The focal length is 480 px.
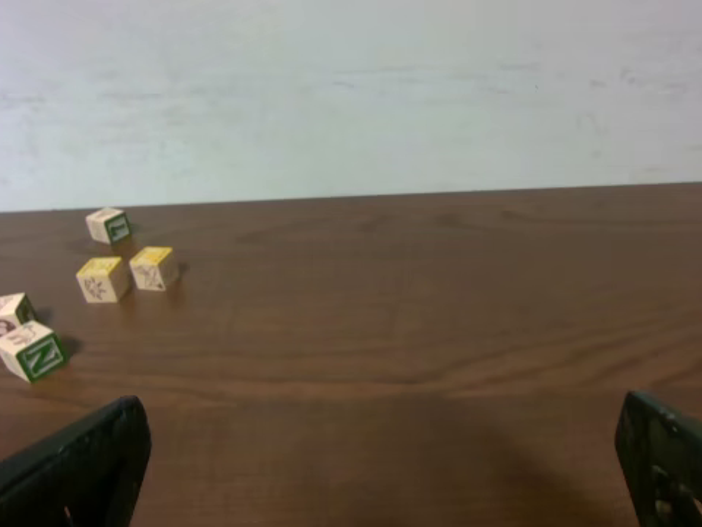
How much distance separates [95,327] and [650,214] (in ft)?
1.928

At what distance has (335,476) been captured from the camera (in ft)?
0.900

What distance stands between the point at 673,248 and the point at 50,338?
566 millimetres

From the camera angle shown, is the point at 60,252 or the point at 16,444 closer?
the point at 16,444

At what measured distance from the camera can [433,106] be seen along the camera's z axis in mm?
558

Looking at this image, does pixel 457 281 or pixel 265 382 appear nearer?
pixel 265 382

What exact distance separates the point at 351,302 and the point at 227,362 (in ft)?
0.386

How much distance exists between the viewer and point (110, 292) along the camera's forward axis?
43.8cm

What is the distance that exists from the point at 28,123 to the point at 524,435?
0.634 metres

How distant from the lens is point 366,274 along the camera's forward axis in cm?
45.9

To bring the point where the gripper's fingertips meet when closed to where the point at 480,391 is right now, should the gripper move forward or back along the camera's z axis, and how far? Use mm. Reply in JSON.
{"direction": "forward", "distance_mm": 227}

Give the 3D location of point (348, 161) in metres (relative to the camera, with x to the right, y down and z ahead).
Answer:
(-0.002, -0.128, 0.597)

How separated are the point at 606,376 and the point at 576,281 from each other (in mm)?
122

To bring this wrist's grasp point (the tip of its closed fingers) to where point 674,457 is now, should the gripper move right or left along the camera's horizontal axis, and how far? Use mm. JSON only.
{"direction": "right", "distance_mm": 49}

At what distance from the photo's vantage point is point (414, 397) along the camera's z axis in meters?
0.321

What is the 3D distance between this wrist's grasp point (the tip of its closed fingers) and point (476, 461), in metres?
0.210

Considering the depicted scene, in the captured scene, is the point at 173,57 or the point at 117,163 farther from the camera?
the point at 117,163

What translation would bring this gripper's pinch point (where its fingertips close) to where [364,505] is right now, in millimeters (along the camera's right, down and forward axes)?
(4, 97, 163)

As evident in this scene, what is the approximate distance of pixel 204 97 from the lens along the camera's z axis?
21.88 inches

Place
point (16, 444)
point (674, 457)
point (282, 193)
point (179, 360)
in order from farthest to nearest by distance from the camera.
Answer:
point (282, 193) > point (179, 360) > point (16, 444) > point (674, 457)

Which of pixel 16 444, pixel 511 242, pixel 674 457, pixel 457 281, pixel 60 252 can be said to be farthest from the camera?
pixel 60 252

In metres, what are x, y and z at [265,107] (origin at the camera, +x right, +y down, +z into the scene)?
(-0.100, -0.183, 0.561)

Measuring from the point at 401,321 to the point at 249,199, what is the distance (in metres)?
0.319

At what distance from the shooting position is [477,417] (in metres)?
0.303

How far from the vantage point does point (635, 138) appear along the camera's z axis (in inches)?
22.70

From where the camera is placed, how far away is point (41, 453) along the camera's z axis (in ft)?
0.231

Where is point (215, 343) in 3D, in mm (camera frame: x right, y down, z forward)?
(-107, 63, 383)
